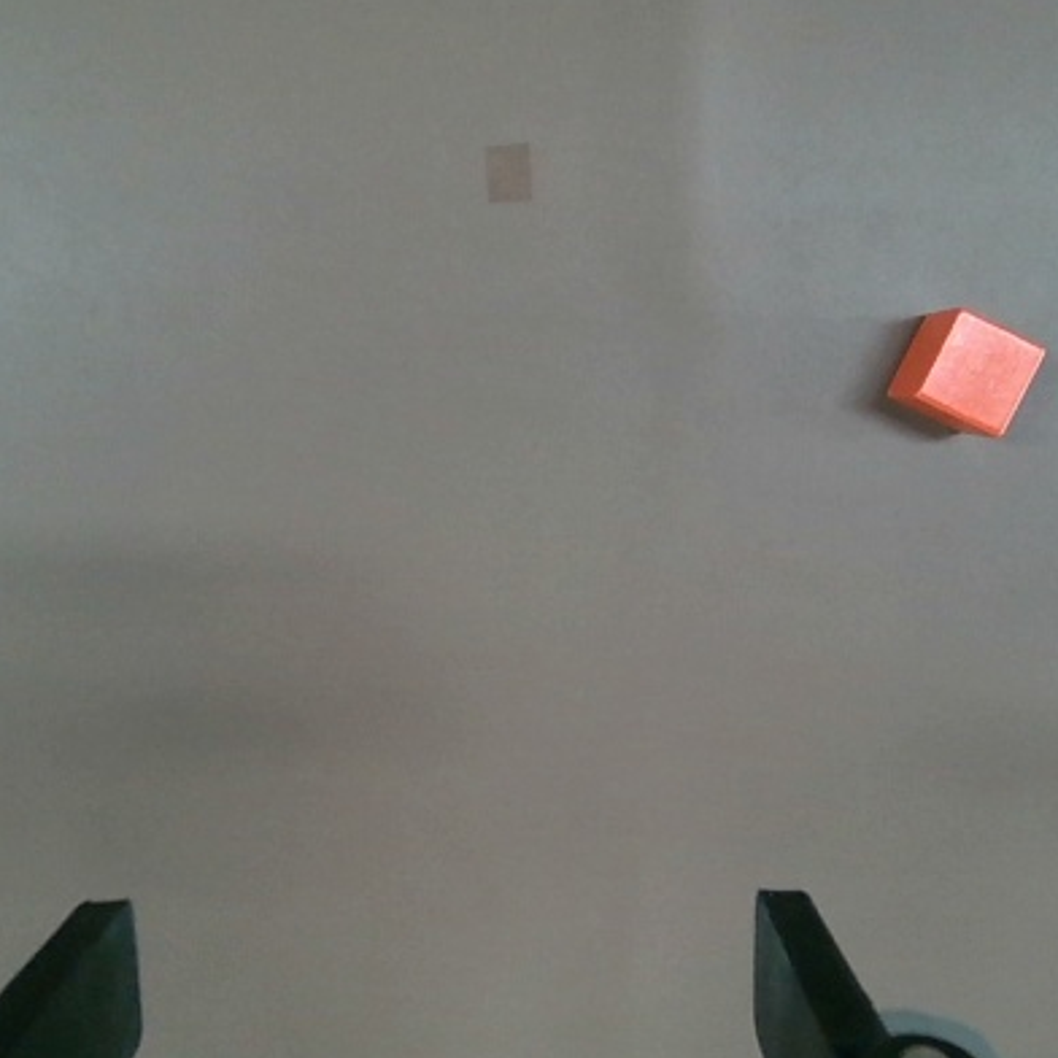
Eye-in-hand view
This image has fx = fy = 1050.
Operator: Does dragging the orange cube seen at (967, 371) leftward take it away from the middle of the image?
Robot: No.
Operator: To shove the orange cube seen at (967, 371) toward the middle of the image, which side of it do you press on, left or right?
Robot: Right.
